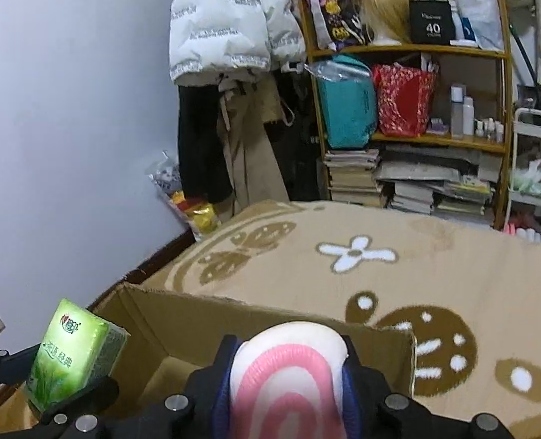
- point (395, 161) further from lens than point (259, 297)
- yes
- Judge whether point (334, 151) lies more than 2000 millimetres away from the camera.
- no
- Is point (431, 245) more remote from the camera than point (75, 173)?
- no
